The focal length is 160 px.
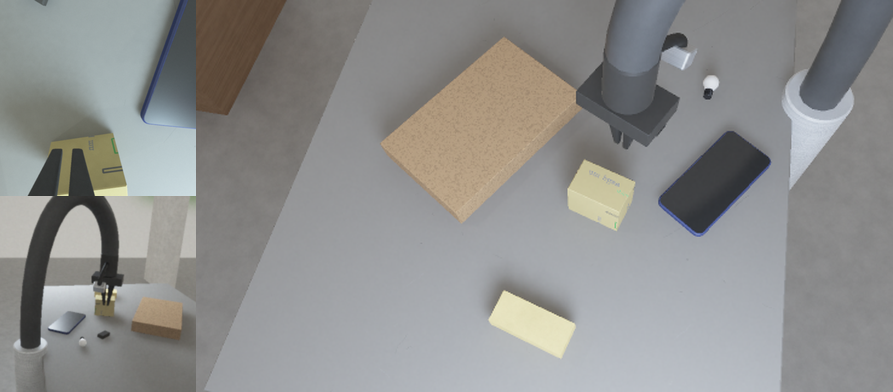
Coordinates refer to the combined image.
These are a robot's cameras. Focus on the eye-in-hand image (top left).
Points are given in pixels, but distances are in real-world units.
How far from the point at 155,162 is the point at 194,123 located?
0.07 m

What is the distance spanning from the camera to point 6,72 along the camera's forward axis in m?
0.14

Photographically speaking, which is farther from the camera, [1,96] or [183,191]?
[183,191]

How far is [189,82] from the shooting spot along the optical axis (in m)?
0.15

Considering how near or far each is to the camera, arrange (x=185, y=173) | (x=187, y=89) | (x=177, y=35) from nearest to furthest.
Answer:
(x=177, y=35) → (x=187, y=89) → (x=185, y=173)

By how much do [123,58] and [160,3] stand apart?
0.156ft

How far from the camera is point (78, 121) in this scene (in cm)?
17.0

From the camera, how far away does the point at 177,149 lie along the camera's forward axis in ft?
0.66

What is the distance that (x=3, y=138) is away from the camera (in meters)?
0.17

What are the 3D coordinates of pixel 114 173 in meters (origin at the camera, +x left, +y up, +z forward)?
(-0.014, -0.063, 0.136)

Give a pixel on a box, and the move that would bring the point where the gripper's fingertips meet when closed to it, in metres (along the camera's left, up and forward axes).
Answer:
[96, 163], offset (-0.020, -0.023, 0.038)

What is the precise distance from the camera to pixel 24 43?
12.9 centimetres

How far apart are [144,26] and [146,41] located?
12 mm

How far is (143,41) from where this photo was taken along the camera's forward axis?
0.14 m

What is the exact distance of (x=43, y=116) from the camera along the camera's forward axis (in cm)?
16.3

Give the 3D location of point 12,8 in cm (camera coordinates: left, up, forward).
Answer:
(6.4, 6.7, 11.7)

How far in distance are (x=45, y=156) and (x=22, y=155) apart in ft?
0.09

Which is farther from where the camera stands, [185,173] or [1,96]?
[185,173]

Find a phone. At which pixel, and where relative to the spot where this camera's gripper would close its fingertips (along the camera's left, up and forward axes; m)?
(186,70), offset (-0.096, 0.060, 0.036)
